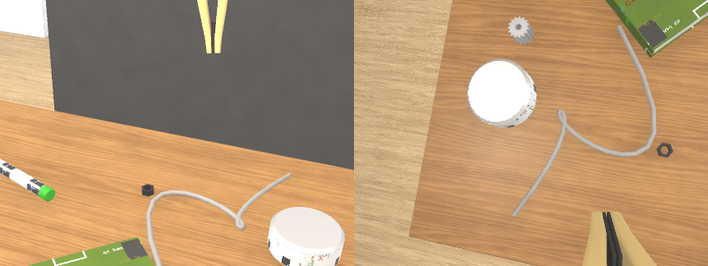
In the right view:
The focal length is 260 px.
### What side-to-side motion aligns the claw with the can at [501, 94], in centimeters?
10.7 cm left

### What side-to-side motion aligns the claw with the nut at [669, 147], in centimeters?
9.8 cm right

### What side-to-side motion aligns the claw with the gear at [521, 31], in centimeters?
8.6 cm left

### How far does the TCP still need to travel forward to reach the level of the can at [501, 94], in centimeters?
approximately 19.7 cm

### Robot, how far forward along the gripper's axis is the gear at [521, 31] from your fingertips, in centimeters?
approximately 23.0 cm

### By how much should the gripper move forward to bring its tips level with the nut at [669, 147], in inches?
approximately 7.1 in

